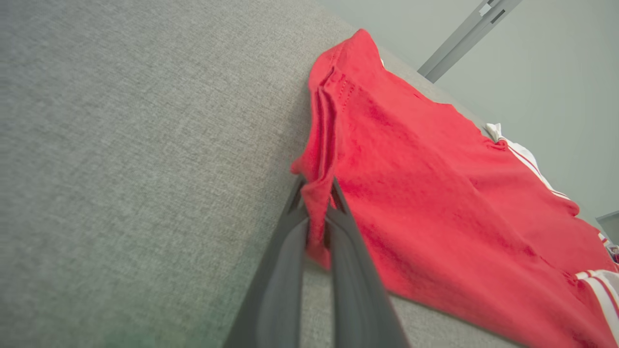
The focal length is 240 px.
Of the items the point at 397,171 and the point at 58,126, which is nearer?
the point at 58,126

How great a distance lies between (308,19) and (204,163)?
0.207 metres

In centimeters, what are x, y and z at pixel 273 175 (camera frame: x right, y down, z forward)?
(-1.8, 0.4, 12.3)

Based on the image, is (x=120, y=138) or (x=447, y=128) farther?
(x=447, y=128)

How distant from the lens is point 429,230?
0.144m

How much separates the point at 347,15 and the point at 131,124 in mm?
632

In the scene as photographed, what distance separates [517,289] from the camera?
0.504 feet

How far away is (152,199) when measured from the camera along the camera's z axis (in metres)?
0.094

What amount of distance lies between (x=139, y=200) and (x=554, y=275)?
291mm

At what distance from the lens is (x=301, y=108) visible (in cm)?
15.7

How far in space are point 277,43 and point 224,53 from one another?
0.052 m

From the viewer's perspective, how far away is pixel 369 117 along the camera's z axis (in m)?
0.172

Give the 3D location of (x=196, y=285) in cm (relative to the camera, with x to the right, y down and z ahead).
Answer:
(-4.3, 4.5, 8.8)

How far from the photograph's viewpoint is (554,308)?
6.21 inches

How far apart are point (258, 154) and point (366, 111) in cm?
9.1

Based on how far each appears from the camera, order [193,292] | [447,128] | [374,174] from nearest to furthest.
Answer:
[193,292], [374,174], [447,128]

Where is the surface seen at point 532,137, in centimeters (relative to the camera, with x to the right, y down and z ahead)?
(71.2, -9.7, 72.4)

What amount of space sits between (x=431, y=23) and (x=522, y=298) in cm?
62.8

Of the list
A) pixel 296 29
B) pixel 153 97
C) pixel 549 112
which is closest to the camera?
pixel 153 97

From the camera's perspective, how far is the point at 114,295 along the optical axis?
0.251 ft

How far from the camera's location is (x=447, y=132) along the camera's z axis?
0.243 meters

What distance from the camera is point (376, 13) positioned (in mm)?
575
